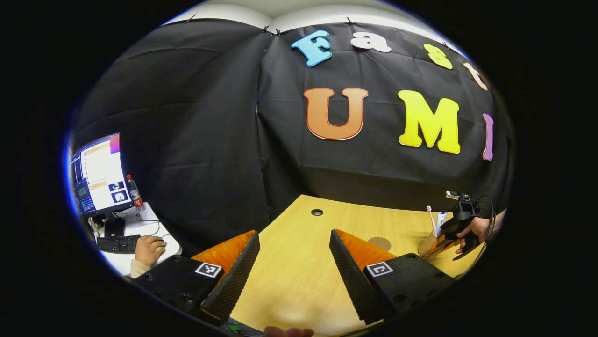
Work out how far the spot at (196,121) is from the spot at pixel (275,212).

28 inches

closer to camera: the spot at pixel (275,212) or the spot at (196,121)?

The spot at (196,121)

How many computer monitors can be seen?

There is one monitor, over on the left.

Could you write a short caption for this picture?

A fisheye view past two gripper fingers shows a wooden table in front of a dark curtain decorated with colourful letters.

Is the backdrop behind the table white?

No, it's black.

